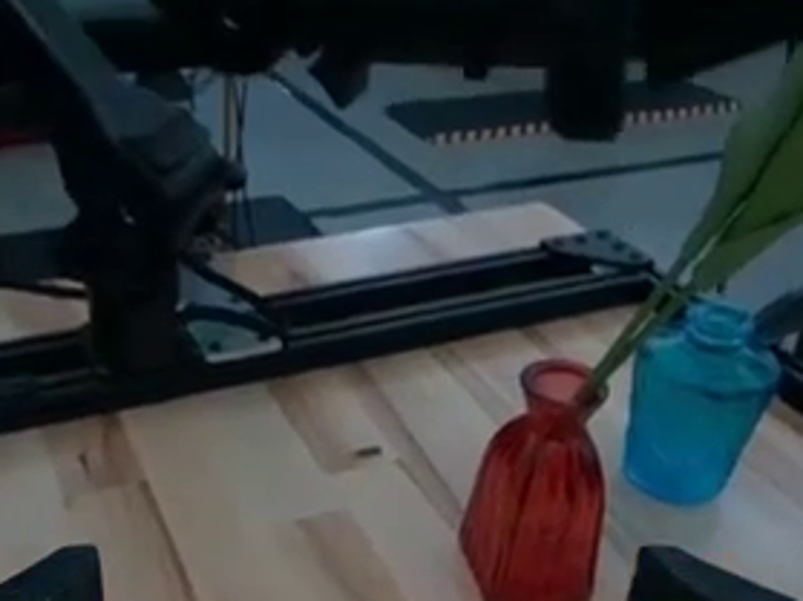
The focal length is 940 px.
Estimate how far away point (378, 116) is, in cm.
356.8
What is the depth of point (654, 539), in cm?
47.2
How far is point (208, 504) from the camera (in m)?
0.49
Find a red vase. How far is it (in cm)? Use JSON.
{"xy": [536, 504], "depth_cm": 41.0}
